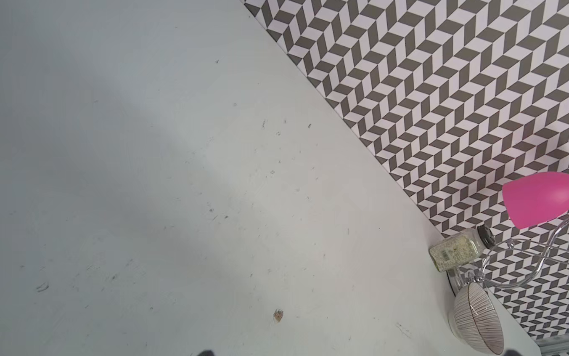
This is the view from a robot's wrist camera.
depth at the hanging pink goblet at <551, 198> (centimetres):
35.9
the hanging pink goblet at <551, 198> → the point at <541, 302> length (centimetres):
45.7
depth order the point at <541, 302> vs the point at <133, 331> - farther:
point at <541, 302>
